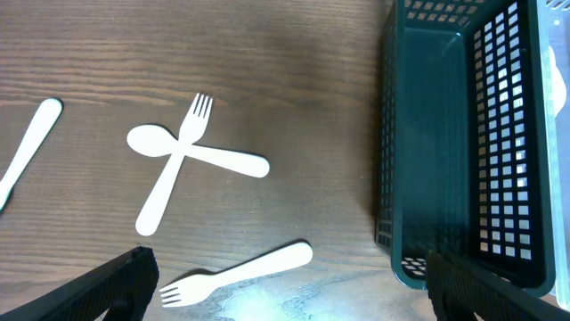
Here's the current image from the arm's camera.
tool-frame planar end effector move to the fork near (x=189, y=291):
left 99 millimeters, down 175 millimeters
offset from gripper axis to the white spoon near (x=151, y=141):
left 149 millimeters, down 48 millimeters
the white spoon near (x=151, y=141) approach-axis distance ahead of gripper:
224 millimeters
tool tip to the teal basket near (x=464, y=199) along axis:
196 millimeters
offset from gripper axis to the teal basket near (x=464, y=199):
right 196 millimeters, down 105 millimeters
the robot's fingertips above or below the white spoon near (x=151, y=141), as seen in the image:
below
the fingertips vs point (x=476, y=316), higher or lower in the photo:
higher
